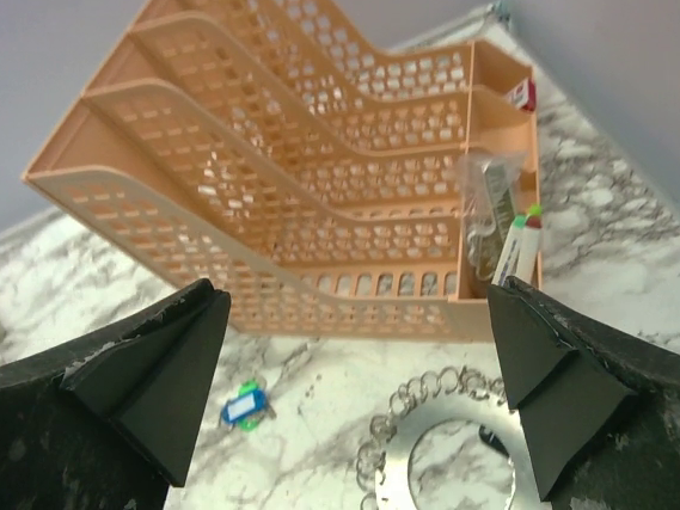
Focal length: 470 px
Operator: Estimate how far from the lens the small blue-green tag is. I need it in cm. Just the number.
Robot: 46.0
Operator: Tell me the width of the small blue-green tag in the real world. I need it in cm. Just the number.
Robot: 4.7
